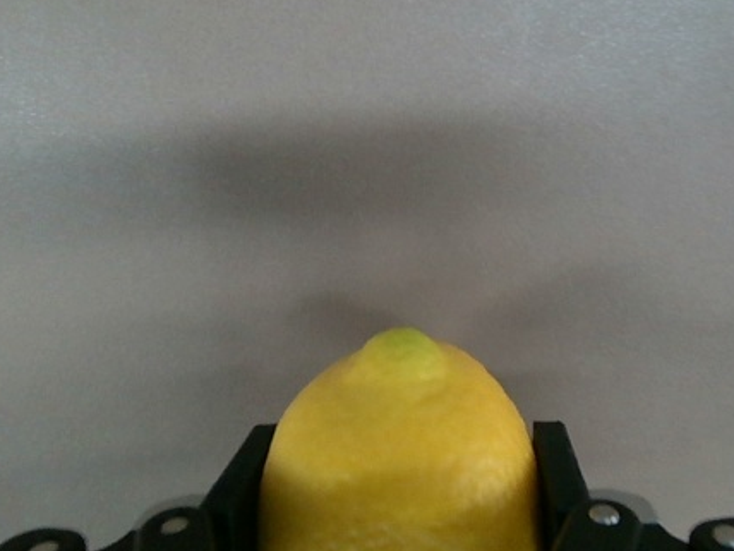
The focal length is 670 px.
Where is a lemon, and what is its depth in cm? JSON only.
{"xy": [400, 490], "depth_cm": 11.2}
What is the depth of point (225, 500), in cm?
12.3
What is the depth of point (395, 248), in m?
0.191
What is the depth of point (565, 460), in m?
0.135
